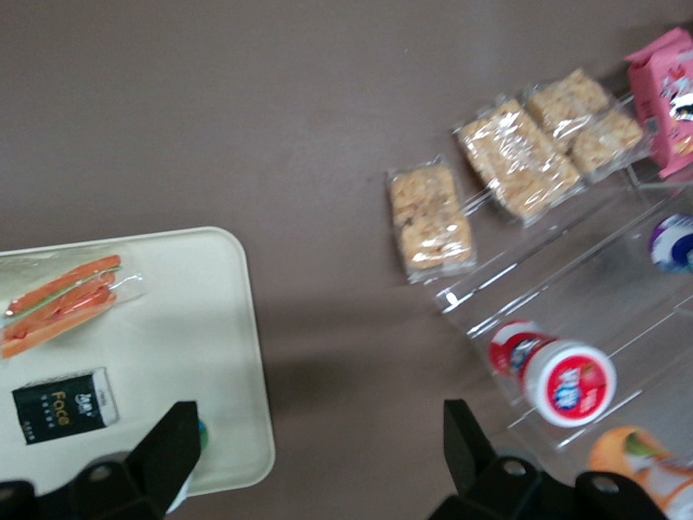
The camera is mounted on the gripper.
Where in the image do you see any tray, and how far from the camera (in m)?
x=206, y=325, 0.41 meters
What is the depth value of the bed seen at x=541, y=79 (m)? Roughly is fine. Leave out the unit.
no bed in this image
